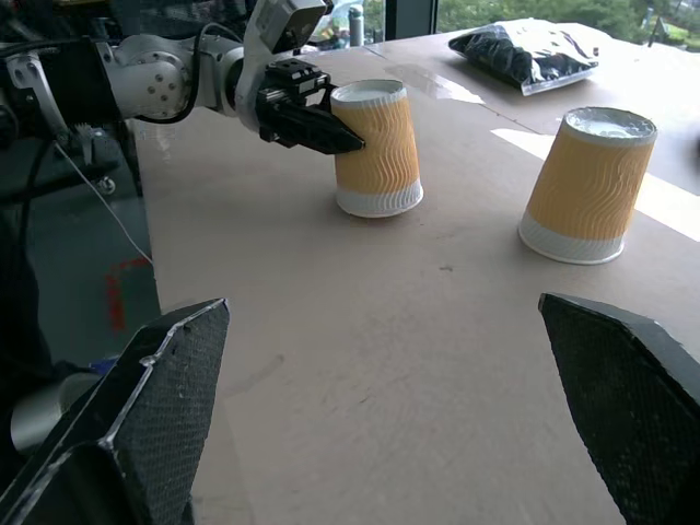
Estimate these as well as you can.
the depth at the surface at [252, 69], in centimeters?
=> 32.2 centimeters
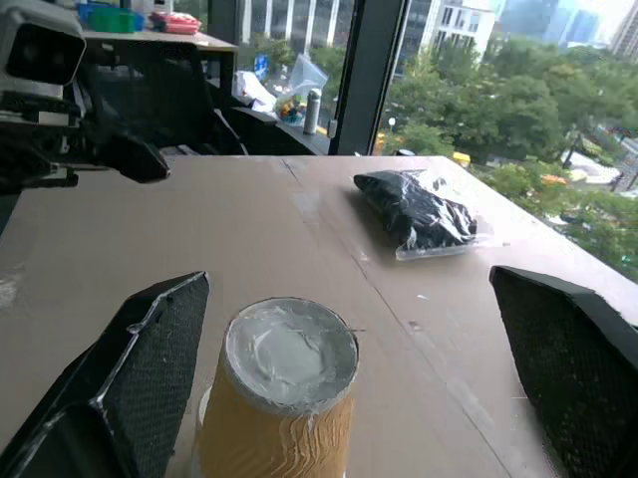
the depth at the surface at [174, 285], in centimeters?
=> 8.5 centimeters
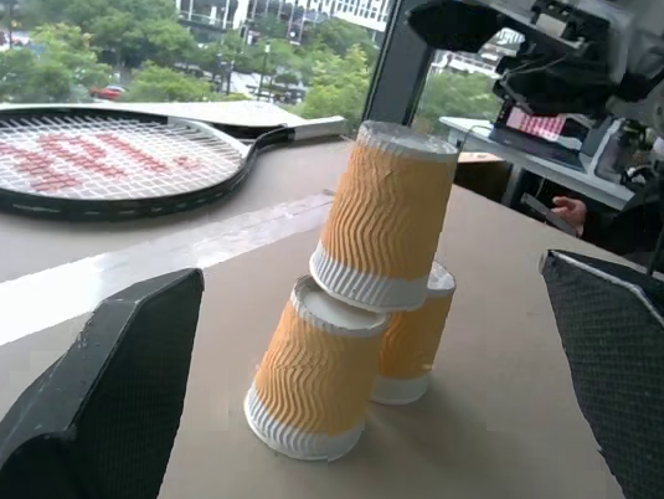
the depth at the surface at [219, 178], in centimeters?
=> 54.3 centimeters
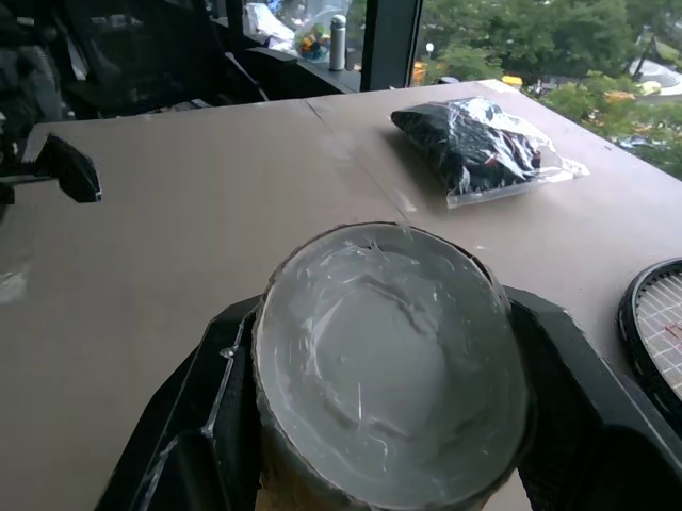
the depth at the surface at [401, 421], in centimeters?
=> 7.2 centimeters
